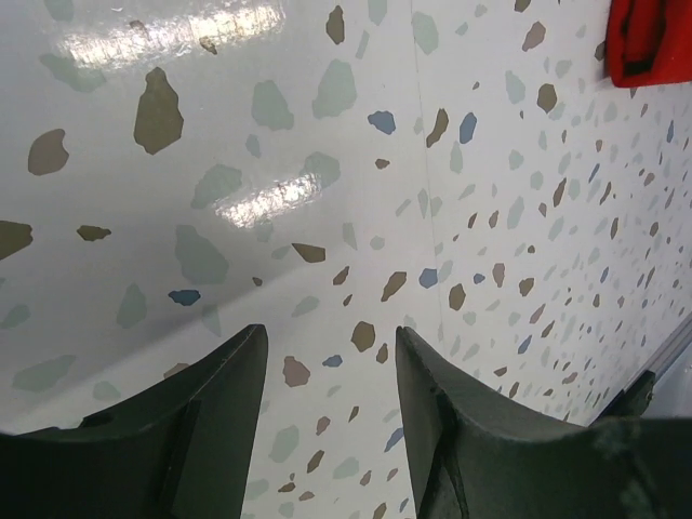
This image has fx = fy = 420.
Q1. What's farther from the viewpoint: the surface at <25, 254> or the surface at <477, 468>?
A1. surface at <25, 254>

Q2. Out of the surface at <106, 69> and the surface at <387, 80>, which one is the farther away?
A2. surface at <387, 80>

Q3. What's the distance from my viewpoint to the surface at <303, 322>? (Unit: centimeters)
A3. 19.1

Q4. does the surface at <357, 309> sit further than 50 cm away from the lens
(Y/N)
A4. N

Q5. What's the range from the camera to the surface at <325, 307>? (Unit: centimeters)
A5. 19.6

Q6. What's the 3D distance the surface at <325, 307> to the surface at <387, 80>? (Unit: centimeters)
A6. 10.3

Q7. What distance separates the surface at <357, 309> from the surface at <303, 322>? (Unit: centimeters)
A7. 3.1

